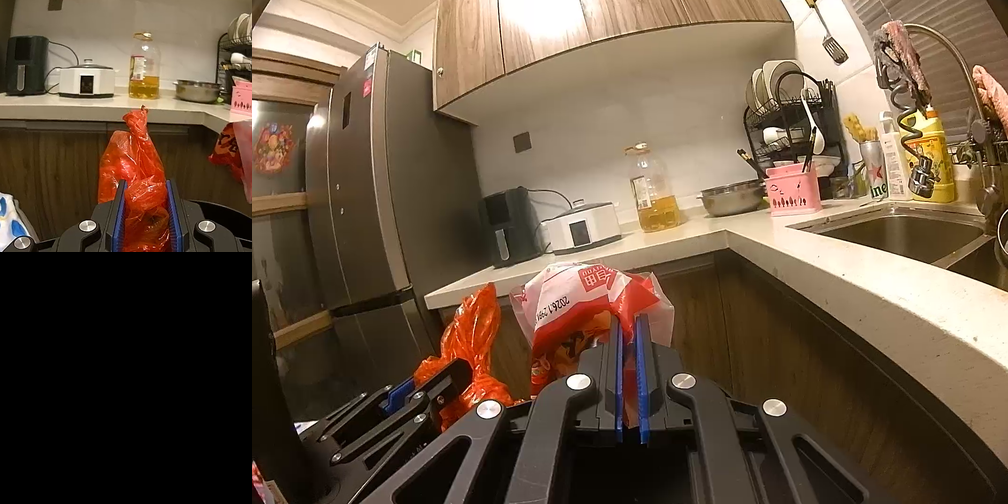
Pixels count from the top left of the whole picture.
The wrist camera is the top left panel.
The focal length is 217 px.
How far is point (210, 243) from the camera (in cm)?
7.0
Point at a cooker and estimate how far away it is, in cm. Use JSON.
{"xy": [86, 83], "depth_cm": 89.1}
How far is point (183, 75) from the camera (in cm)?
129.4
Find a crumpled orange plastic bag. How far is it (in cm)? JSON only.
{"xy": [138, 169], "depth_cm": 12.9}
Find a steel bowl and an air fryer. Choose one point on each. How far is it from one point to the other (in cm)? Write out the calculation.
Steel bowl: at (198, 90), depth ≈ 108.0 cm
Air fryer: at (26, 64), depth ≈ 88.3 cm
Offset across the image ≈ 84.8 cm
Depth offset = 108.0 - 88.3 = 19.7 cm
Total distance = sqrt(offset across the image^2 + depth offset^2) = sqrt(84.8^2 + 19.7^2) = 87.1 cm
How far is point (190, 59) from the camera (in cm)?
127.9
